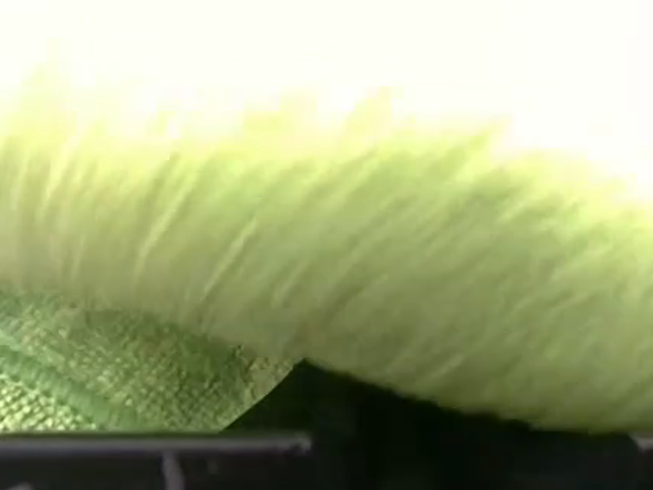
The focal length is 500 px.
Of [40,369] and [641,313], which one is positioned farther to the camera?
[40,369]

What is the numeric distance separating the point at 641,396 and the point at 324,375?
39 millimetres

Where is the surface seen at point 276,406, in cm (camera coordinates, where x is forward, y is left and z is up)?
(6.4, 0.6, -2.1)

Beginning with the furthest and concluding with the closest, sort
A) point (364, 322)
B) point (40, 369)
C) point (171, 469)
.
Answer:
point (40, 369) > point (364, 322) > point (171, 469)

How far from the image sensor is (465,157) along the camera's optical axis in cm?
4.9

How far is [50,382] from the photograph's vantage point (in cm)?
11.3

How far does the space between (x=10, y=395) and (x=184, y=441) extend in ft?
0.330

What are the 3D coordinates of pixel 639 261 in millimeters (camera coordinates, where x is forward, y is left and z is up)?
(49, -32, -2)

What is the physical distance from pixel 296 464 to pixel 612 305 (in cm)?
3.6

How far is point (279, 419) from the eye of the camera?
0.061 meters

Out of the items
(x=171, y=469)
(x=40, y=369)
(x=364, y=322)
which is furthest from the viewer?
(x=40, y=369)

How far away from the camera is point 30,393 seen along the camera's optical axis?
0.113 meters

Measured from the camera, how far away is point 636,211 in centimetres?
4.9

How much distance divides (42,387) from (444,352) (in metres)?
0.098

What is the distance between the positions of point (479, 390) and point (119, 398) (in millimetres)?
86

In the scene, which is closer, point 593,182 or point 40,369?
point 593,182

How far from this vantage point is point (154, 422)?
107 millimetres

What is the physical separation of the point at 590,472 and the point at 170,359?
92mm

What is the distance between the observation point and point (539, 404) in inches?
2.14

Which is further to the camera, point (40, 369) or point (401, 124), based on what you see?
point (40, 369)

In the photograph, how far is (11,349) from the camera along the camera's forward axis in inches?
4.49

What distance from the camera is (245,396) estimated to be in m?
0.108

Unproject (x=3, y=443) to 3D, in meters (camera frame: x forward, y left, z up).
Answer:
(0.036, 0.023, -0.014)
